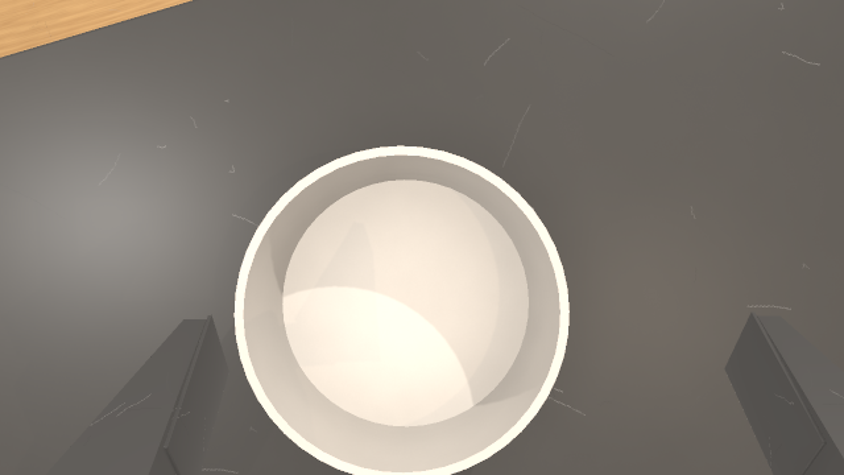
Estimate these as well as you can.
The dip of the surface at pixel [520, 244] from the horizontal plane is 82 deg.
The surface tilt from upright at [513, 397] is 6 deg.
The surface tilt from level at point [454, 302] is 0 deg.
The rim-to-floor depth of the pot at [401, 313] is 4.8 centimeters.
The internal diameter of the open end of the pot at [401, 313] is 12.7 centimeters.
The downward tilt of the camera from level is 89 deg.
